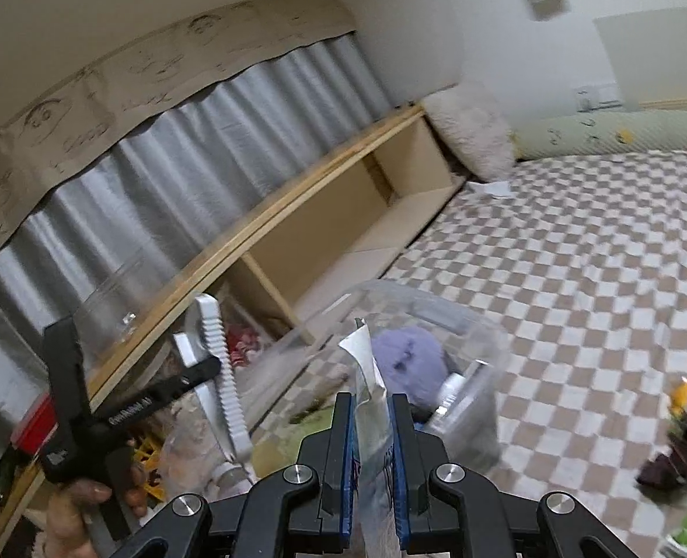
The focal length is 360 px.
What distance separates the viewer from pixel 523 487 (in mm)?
334

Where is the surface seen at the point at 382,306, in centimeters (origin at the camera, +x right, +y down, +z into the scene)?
(5.2, 3.7, 47.9)

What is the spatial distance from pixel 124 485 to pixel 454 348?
0.354 m

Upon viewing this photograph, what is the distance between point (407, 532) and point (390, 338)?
1.097ft

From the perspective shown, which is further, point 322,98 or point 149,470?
point 322,98

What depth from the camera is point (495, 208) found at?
0.884m

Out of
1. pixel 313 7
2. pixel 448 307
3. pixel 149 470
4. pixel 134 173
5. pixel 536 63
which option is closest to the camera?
pixel 448 307

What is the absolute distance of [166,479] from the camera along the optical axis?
0.343 meters

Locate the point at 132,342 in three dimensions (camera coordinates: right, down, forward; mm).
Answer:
(-366, 100, 539)

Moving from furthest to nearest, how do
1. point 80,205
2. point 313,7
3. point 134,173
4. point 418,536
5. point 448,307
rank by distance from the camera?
point 313,7
point 134,173
point 80,205
point 448,307
point 418,536

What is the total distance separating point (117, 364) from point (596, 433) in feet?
2.384

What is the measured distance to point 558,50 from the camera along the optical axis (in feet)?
2.713

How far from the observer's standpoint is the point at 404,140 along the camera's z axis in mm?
1086

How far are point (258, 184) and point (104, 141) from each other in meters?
0.483

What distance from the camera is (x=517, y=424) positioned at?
1.365 feet

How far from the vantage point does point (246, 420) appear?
66.2 cm

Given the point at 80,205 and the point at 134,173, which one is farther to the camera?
the point at 134,173

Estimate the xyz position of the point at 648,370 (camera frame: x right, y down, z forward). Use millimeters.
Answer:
(406, 113, 341)

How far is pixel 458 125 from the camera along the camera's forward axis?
95.8 centimetres

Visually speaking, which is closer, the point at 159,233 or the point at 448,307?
the point at 448,307

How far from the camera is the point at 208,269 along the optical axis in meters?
0.626

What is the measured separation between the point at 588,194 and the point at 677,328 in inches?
19.57

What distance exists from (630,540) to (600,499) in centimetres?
6.5
